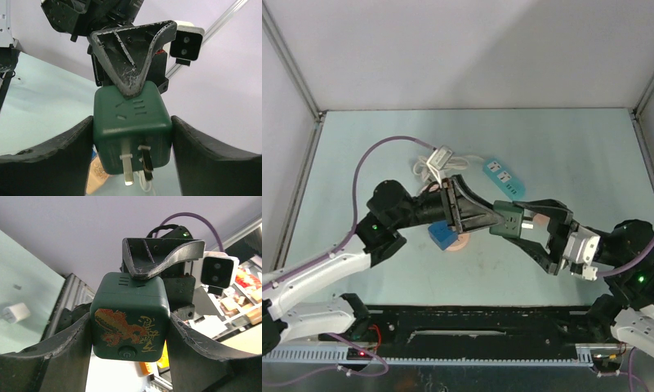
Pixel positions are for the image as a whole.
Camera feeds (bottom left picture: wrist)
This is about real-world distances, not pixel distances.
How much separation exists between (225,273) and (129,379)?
58.0cm

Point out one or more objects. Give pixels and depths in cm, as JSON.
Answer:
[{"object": "power button", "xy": [126, 352], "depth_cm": 13.3}]

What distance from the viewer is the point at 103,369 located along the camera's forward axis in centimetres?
59.3

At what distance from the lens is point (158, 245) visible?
0.20 metres

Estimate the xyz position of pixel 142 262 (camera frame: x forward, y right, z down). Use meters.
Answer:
(0.165, 0.011, -0.029)

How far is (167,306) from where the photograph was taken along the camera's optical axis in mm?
123

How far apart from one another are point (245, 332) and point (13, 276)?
326.1cm

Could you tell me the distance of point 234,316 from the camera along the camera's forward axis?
9.392 feet

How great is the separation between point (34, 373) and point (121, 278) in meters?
0.10

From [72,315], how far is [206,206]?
0.59 m

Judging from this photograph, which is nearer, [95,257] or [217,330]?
[95,257]

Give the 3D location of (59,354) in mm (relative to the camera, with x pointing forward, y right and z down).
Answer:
(74, -30, 26)

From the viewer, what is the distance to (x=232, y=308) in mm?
2903

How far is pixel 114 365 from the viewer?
25.56 inches

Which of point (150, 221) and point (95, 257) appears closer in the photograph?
point (150, 221)

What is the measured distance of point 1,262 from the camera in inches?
20.01

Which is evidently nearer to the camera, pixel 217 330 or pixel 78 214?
pixel 78 214

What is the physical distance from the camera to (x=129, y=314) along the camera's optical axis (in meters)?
0.12
